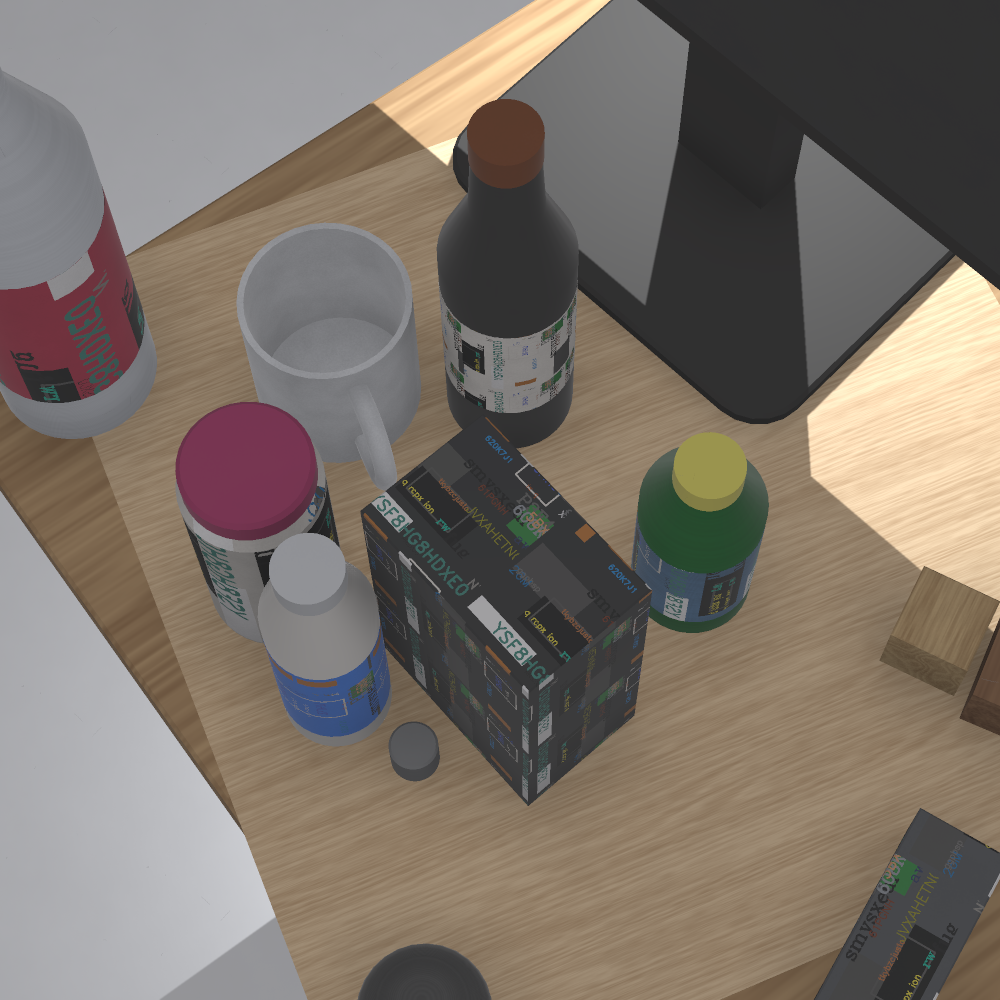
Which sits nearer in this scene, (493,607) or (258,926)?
(493,607)

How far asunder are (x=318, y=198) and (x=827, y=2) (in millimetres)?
310

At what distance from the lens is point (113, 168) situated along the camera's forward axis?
2.085 meters

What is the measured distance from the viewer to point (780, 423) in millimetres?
1090

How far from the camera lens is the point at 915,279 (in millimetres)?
1108

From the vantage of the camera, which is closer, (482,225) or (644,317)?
(482,225)

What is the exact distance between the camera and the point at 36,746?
187.4 centimetres

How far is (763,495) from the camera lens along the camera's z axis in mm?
976

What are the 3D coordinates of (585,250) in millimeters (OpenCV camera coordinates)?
(41, -121, 1116)

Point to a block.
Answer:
(939,631)

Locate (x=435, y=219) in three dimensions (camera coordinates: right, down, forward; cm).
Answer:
(-3.2, -13.8, 113.5)

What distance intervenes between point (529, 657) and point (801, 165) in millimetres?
368

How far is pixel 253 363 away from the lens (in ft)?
3.373

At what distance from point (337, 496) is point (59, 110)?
0.239 metres

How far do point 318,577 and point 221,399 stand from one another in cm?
22.8

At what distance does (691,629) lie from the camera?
104.6 cm

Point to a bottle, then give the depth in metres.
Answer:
[508, 283], 0.947 metres

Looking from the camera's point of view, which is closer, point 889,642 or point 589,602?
point 589,602

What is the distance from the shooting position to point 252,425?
93.9cm
